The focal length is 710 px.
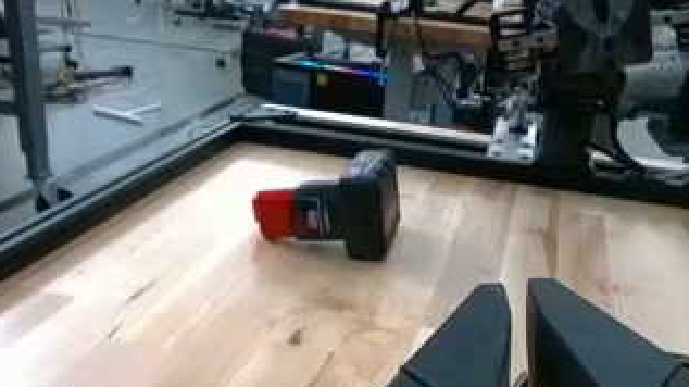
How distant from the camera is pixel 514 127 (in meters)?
0.84

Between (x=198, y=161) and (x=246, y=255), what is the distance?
0.23m

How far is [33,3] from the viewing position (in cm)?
231.1

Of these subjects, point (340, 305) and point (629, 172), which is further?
point (629, 172)

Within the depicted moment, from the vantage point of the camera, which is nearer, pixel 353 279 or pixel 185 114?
pixel 353 279

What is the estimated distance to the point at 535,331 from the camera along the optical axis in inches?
3.55

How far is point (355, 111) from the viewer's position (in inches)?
103.69

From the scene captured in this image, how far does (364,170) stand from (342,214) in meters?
0.04

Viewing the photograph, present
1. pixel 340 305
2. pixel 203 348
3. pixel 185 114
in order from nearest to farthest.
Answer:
pixel 203 348
pixel 340 305
pixel 185 114

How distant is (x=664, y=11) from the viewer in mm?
537

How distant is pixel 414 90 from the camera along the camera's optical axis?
2480mm

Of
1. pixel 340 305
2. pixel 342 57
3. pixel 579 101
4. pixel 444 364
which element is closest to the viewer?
pixel 444 364

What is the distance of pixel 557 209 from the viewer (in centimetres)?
67.2

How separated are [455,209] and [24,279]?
356 millimetres

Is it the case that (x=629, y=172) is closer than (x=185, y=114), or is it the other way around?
(x=629, y=172)

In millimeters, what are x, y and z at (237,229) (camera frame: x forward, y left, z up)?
(598, 85, -29)

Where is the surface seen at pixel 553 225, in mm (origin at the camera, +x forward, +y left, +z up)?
(635, -194, -29)

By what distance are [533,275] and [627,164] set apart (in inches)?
10.41

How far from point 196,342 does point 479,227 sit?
284 millimetres

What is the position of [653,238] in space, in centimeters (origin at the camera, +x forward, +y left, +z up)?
(61.6, -28.4, -4.1)

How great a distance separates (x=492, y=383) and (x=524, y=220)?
59.6 cm

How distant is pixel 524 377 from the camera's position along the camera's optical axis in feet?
1.32

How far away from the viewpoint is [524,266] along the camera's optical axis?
0.55m
